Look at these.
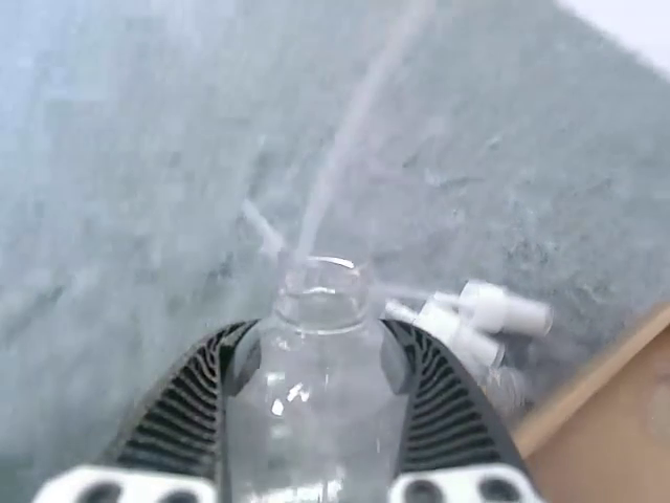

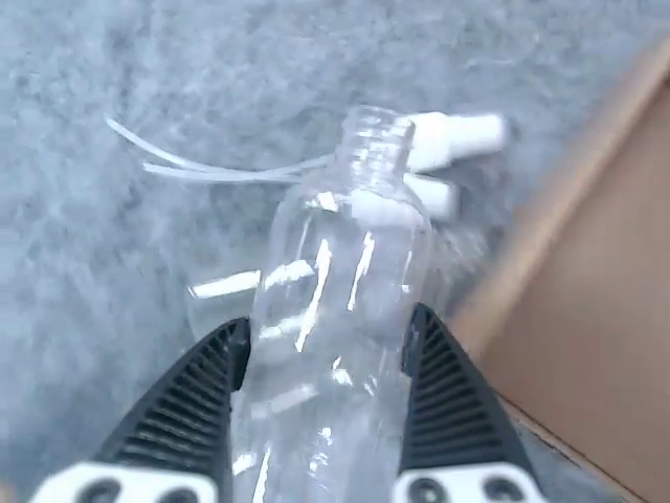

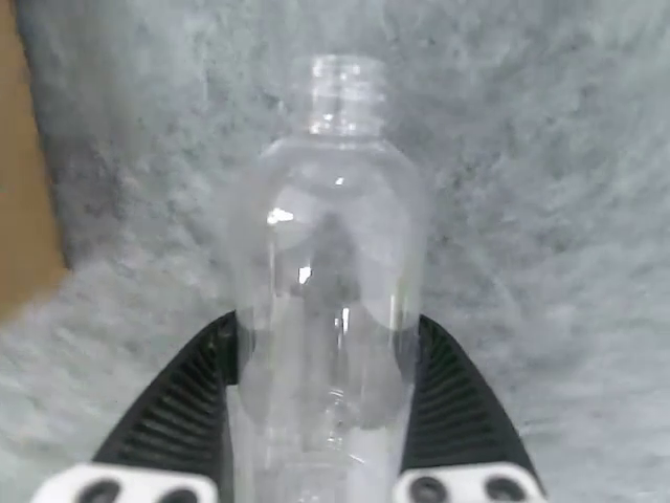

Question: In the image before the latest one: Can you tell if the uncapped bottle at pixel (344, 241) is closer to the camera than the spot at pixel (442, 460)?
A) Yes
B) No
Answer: B

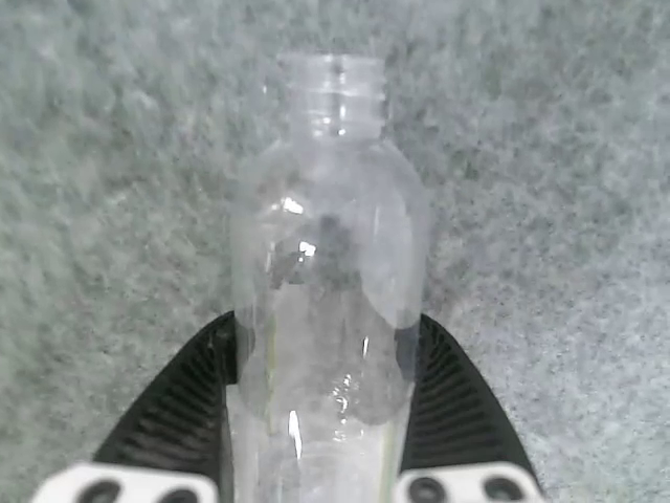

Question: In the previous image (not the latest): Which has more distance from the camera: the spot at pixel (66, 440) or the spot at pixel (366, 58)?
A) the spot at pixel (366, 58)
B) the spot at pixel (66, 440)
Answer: B

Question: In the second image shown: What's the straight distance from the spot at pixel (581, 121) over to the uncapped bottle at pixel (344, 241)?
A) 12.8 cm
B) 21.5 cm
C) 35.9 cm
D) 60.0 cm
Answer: A

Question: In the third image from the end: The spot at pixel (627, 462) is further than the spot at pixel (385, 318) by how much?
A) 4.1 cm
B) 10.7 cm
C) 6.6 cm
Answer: A

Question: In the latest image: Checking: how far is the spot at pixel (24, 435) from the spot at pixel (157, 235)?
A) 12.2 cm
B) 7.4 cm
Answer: B

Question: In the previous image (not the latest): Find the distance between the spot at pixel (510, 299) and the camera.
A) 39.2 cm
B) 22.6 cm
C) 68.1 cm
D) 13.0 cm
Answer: D

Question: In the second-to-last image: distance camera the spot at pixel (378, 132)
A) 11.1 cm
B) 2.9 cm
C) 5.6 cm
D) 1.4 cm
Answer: A

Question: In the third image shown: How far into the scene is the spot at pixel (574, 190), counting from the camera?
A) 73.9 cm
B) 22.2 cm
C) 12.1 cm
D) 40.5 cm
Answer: C

